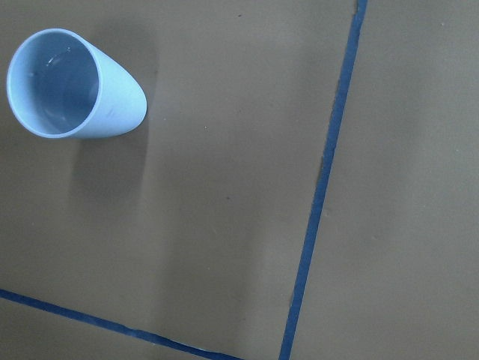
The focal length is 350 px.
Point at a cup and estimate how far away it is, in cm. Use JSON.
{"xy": [69, 90], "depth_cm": 31.2}
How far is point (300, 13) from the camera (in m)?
0.323
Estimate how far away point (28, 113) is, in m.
0.266
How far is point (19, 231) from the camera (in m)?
0.381
